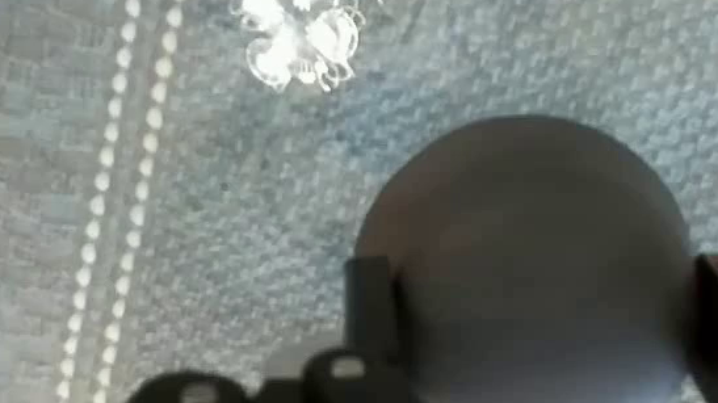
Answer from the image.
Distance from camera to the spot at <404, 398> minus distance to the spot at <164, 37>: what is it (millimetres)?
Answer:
-99 millimetres
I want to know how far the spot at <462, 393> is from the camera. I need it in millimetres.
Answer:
163 millimetres
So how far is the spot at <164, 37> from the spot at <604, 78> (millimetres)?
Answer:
98 millimetres
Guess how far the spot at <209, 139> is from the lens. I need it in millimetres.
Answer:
218 millimetres
